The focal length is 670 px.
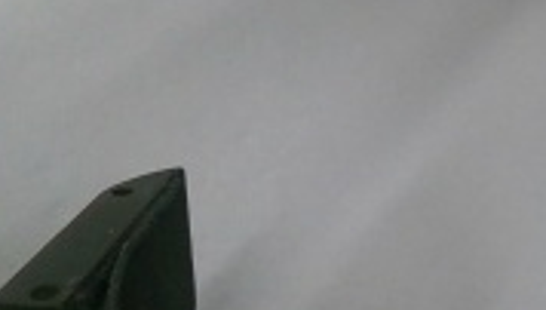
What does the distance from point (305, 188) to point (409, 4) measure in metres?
0.059

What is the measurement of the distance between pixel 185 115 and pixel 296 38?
0.107ft

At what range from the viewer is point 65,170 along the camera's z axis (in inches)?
5.31

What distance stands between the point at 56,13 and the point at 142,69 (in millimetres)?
22

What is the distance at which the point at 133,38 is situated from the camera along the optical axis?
151mm

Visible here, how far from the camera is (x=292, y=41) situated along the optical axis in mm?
156

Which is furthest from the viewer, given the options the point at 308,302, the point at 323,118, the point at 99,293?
the point at 323,118

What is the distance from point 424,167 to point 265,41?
0.046 m

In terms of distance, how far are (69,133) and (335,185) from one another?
0.054 meters

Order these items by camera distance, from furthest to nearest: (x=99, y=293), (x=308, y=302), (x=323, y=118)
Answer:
1. (x=323, y=118)
2. (x=308, y=302)
3. (x=99, y=293)

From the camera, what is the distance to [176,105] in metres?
0.144

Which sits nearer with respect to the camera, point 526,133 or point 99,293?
point 99,293

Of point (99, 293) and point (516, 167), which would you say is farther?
point (516, 167)

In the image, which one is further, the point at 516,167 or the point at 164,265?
the point at 516,167

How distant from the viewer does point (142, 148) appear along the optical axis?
0.455ft

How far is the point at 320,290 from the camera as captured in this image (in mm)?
128

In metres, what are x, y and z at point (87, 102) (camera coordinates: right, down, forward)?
(-0.037, -0.010, 0.142)

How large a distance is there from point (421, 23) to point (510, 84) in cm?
2.7

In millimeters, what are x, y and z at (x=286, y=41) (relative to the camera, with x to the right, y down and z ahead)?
(4, -26, 156)

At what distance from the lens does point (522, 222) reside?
5.49 inches

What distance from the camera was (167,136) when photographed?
14.1 centimetres

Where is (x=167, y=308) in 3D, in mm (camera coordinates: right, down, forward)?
(-14, 20, 89)

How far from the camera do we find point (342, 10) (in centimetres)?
16.2
